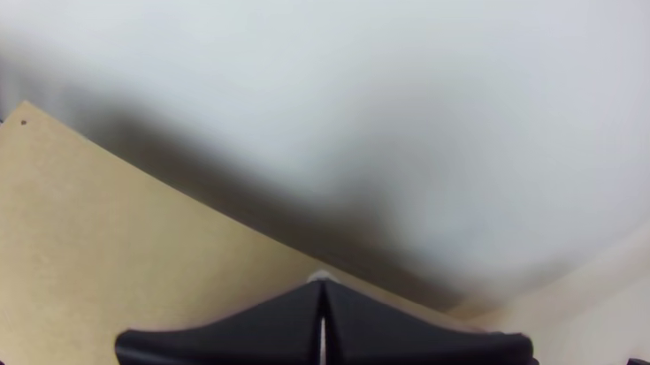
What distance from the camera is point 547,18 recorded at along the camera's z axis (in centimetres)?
32.0

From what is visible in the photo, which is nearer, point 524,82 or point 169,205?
point 169,205

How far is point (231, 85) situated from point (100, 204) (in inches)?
10.73

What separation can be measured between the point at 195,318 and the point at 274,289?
10.5 cm

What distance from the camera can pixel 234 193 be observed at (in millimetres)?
606

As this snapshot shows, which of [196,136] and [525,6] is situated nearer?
[525,6]

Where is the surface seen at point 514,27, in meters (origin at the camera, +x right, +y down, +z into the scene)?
(0.276, -0.235, 0.344)

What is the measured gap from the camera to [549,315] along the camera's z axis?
3.683 ft

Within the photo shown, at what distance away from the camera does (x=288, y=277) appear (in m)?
0.354

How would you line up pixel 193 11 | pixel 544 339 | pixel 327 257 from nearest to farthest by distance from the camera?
pixel 193 11, pixel 327 257, pixel 544 339

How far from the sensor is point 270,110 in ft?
1.542

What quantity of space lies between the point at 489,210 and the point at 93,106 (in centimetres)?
85.6

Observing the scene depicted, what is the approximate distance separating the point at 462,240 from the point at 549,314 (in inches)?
39.58

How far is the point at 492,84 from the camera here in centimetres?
41.2

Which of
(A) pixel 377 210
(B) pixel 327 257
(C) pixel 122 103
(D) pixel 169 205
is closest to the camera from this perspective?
(D) pixel 169 205

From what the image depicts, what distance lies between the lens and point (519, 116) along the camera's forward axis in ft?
1.462

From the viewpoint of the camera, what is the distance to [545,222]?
644 millimetres

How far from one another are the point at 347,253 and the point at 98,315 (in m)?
0.613

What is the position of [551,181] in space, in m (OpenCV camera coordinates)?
(0.505, -0.014, 0.546)

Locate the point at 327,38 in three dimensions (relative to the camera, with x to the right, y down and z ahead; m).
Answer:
(0.004, -0.198, 0.386)

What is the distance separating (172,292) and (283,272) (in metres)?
0.142

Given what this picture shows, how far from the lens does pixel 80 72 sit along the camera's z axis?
395 mm
